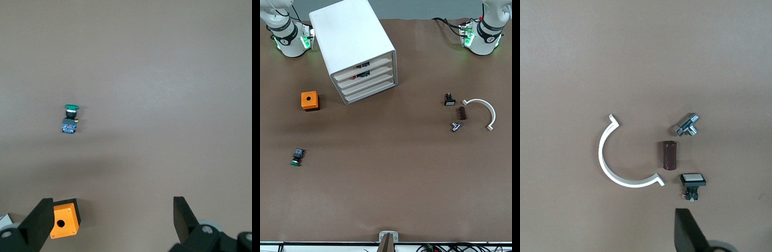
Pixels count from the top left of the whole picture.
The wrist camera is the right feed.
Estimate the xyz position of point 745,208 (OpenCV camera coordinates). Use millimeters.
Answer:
(240, 200, 694)

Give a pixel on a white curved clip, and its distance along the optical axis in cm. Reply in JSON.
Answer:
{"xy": [610, 172], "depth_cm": 61.3}

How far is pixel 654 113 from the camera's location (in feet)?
1.999

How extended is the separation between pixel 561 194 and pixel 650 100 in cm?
30.1

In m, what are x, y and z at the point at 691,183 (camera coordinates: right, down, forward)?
(0.099, 0.129, 0.627)

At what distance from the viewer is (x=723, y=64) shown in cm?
60.5

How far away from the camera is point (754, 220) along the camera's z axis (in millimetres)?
706

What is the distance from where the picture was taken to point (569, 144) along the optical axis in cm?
59.9

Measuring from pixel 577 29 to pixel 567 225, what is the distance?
0.456 meters

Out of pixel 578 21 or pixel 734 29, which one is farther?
pixel 734 29

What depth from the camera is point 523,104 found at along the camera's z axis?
0.565 metres

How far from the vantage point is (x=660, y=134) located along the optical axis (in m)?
0.623

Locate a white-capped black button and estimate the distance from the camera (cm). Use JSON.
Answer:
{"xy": [691, 183], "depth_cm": 62.7}

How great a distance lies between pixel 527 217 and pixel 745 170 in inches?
20.88

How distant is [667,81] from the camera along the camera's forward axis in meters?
0.597

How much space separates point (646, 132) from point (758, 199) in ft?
1.063

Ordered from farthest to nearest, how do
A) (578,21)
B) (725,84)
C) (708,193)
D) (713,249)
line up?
(708,193)
(725,84)
(578,21)
(713,249)

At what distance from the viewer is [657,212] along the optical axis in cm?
66.6

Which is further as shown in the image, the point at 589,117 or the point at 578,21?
the point at 589,117
